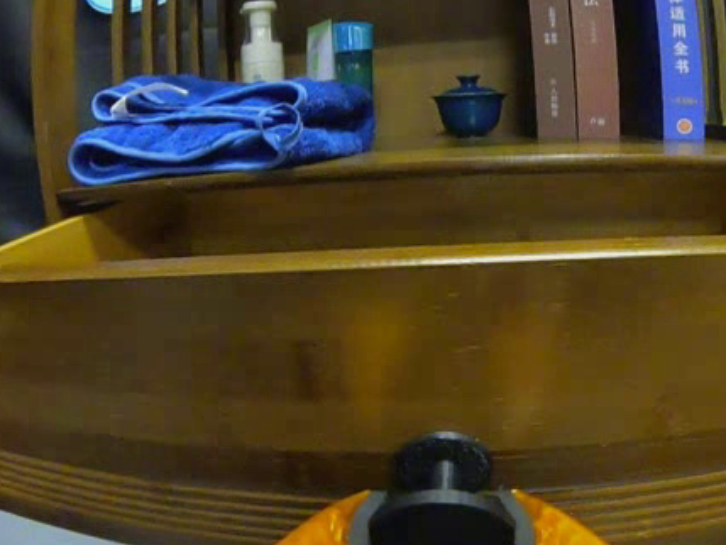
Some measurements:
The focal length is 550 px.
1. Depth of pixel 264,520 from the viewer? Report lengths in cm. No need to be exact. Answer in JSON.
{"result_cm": 17}
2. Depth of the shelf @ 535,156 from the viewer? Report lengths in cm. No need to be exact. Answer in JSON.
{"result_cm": 28}
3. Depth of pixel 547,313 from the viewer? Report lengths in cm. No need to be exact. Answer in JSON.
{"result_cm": 14}
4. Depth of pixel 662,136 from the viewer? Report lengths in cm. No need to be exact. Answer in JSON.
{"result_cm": 41}
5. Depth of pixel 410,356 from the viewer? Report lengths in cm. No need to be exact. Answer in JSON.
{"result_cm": 14}
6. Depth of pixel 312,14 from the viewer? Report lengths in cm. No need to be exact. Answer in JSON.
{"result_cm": 58}
